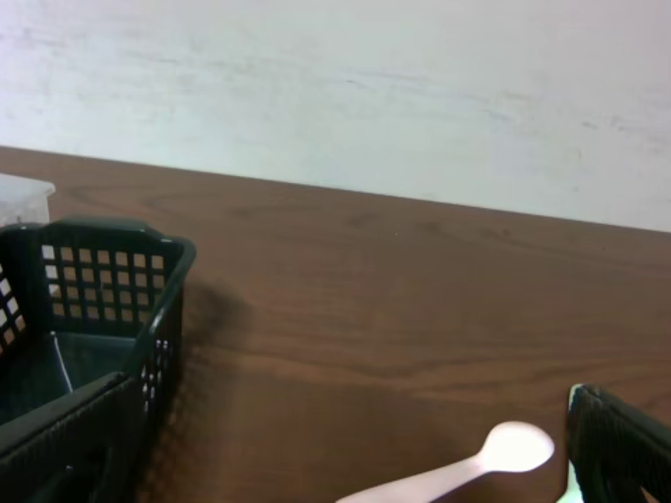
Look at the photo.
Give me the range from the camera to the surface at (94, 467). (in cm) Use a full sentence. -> The surface at (94, 467) sits 8.3 cm from the camera.
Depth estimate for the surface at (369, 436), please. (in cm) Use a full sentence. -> The distance between the lens and the surface at (369, 436) is 29.2 cm.
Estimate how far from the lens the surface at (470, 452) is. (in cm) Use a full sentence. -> The z-distance from the camera to the surface at (470, 452) is 28.9 cm.
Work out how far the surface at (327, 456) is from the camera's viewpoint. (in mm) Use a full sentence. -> From the viewpoint of this photo, the surface at (327, 456) is 278 mm away.
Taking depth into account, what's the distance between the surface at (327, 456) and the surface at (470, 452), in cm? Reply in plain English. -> Straight-line distance, the surface at (327, 456) to the surface at (470, 452): 9.2 cm.
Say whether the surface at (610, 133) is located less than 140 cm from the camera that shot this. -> Yes.
